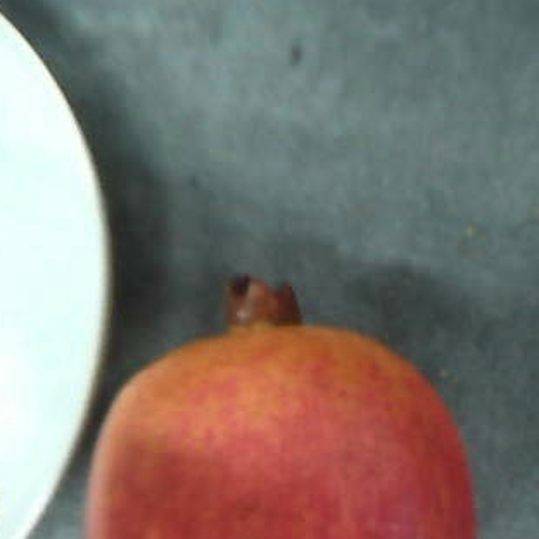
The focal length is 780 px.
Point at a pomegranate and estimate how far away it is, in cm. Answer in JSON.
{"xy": [282, 515], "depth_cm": 12.4}
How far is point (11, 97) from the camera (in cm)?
21.0
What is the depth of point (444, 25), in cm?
19.9
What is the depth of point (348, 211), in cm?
19.9
